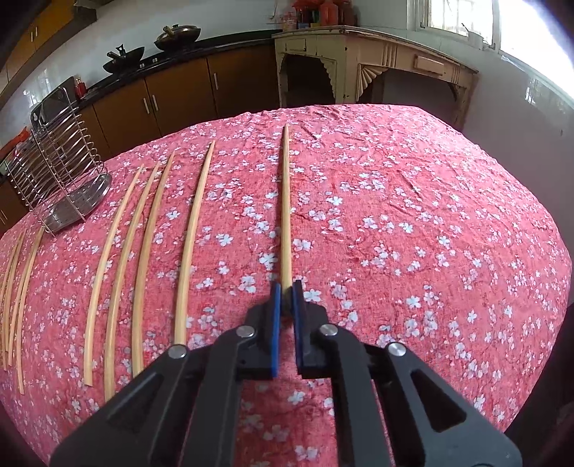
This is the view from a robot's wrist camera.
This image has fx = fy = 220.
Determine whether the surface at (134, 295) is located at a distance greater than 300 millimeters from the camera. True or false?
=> False
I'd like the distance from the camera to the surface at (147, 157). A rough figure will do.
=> The estimated depth of the surface at (147, 157) from the camera is 259 millimeters.
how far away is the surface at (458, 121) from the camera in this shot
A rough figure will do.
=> The estimated depth of the surface at (458, 121) from the camera is 743 millimeters.
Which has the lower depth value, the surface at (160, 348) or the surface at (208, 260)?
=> In the depth comparison of the surface at (160, 348) and the surface at (208, 260), the closer one is the surface at (160, 348).
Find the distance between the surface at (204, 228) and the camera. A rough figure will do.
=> The depth of the surface at (204, 228) is 165 millimeters.
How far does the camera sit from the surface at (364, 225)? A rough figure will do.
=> In camera coordinates, the surface at (364, 225) has a depth of 162 millimeters.
